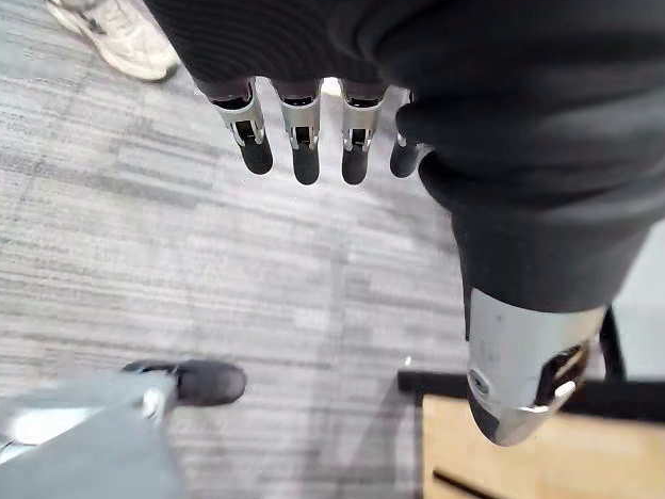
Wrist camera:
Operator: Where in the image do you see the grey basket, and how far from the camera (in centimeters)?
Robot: No grey basket in view, so I can't say.
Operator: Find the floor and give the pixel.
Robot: [149, 239]
